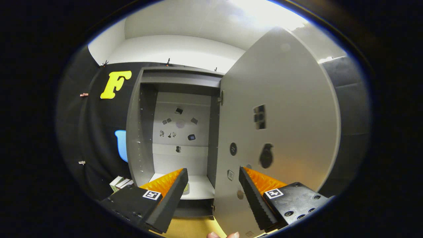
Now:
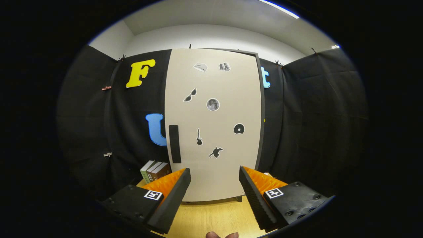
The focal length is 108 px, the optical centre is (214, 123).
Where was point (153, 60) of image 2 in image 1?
[130, 72]
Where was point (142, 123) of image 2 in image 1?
[111, 138]
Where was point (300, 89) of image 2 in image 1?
hidden
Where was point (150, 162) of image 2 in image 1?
[119, 178]
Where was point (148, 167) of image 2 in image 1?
[117, 182]
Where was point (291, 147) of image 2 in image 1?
hidden
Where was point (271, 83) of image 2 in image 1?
hidden
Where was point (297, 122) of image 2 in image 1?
hidden
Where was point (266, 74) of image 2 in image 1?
hidden
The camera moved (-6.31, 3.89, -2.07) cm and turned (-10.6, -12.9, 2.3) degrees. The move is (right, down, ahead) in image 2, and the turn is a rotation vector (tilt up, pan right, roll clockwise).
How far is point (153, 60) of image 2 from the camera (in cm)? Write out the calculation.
Match in image 1: (130, 72)
Lens distortion: too large to triangulate
Estimated depth ≈ 65.7 cm
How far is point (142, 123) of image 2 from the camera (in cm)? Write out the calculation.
Match in image 1: (111, 138)
Lens distortion: too large to triangulate
Estimated depth ≈ 71.0 cm
